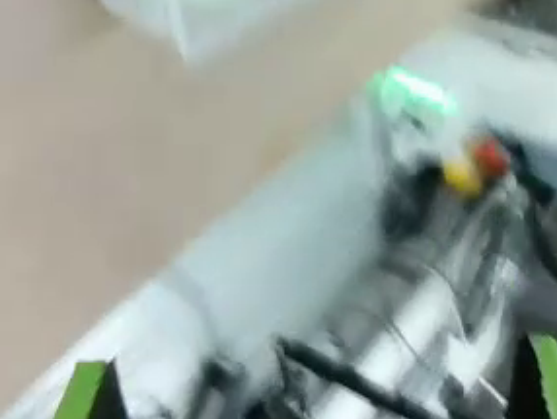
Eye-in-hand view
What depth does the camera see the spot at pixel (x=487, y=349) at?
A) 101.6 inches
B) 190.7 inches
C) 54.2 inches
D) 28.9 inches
C)
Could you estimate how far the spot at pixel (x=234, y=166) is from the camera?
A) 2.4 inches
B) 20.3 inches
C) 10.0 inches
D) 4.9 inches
B)
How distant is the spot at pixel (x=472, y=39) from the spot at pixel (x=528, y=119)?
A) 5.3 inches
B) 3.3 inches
A)
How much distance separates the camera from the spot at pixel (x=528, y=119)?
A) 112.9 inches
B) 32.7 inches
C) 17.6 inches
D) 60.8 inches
B)
